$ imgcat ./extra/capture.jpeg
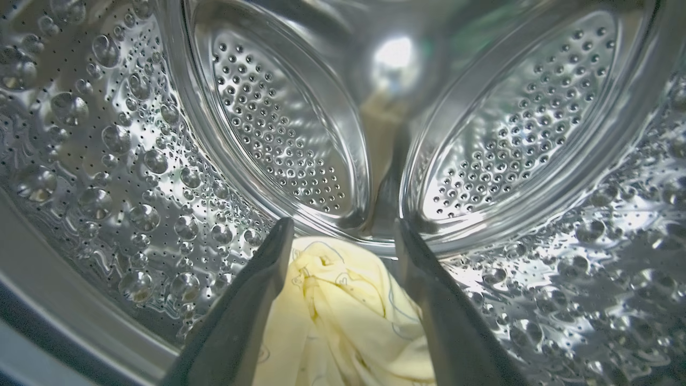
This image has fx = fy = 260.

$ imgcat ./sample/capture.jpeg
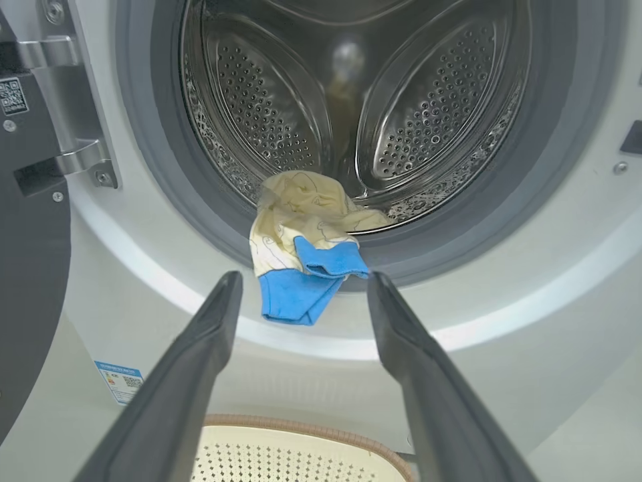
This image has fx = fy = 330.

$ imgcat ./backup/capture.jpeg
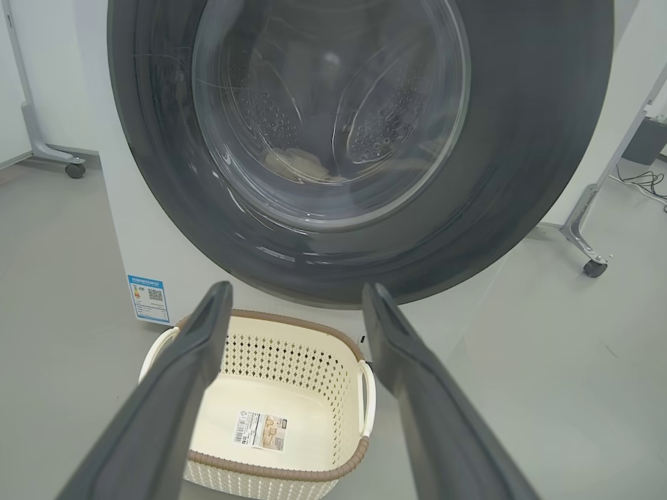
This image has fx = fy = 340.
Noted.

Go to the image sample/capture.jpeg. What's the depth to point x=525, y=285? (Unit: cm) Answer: 28.6
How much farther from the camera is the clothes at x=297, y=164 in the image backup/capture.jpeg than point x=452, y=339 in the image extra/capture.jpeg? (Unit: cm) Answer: 42.4
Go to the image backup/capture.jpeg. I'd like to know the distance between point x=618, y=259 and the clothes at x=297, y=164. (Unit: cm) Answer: 125.2
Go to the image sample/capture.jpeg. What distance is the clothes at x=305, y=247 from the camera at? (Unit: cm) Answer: 28.4
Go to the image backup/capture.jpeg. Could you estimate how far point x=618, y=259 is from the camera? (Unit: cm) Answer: 122.0
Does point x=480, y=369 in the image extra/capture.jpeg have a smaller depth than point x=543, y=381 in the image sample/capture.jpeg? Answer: Yes
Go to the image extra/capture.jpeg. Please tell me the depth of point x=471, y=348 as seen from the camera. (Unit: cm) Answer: 5.6
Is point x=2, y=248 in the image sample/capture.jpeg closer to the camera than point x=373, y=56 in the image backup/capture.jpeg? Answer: Yes
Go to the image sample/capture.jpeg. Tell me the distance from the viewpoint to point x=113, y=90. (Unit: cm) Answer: 22.5
